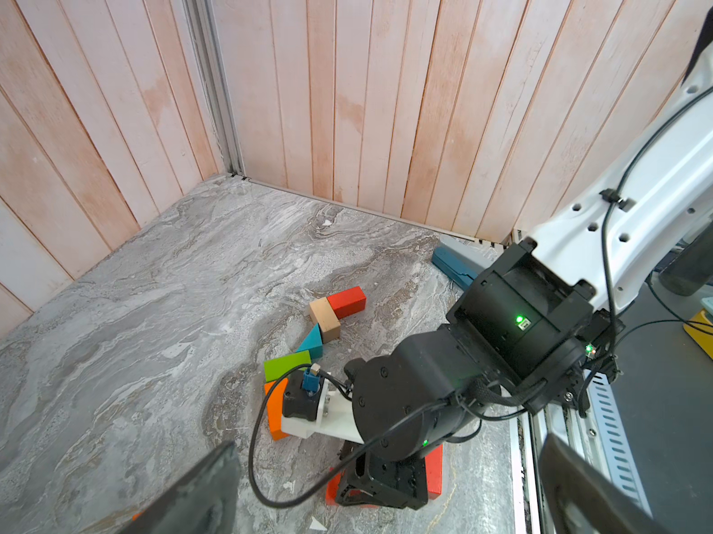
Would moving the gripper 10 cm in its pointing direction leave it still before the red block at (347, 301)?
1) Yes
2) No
1)

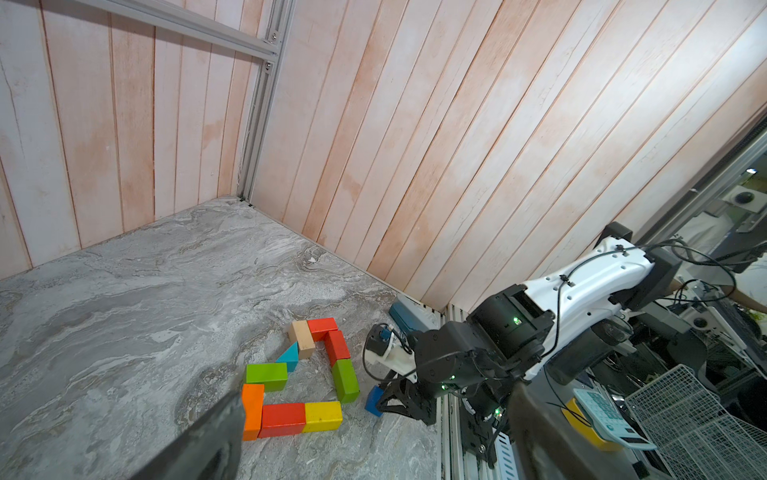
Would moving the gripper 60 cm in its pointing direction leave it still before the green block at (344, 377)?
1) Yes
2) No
2)

